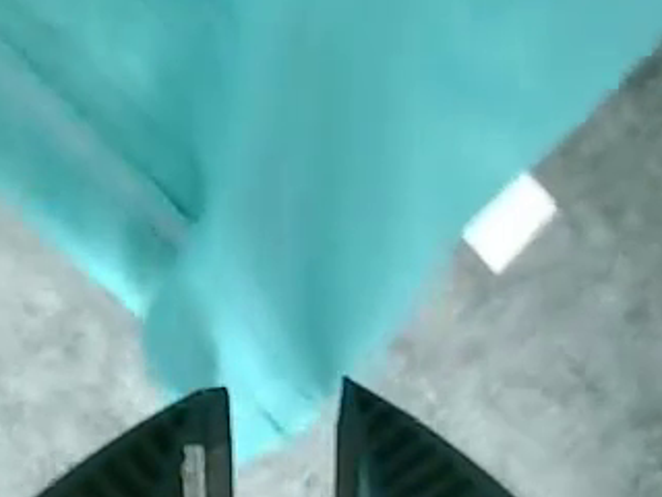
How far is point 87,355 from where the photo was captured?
15.6 centimetres

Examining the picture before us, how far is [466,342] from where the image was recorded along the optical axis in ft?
0.559

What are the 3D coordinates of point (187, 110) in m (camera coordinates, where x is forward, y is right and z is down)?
(0.140, -0.022, -0.021)

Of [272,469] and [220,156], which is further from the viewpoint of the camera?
[272,469]

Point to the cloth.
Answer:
(309, 7)

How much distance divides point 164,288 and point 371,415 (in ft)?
0.151

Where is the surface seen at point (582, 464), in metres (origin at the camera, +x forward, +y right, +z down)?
(0.189, 0.050, 0.043)

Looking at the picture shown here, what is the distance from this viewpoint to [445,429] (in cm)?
17.9

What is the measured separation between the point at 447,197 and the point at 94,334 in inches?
2.47

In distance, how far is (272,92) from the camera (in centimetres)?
14.0

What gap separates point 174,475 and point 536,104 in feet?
0.248

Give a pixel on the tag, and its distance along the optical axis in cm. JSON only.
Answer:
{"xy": [514, 220], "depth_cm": 16.1}

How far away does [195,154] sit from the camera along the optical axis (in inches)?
5.65

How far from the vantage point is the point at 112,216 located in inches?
5.74

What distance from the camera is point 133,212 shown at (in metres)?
0.146

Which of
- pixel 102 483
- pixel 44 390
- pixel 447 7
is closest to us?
pixel 102 483

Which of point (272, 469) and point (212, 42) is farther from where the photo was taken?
point (272, 469)

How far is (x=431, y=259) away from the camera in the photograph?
15.9 centimetres
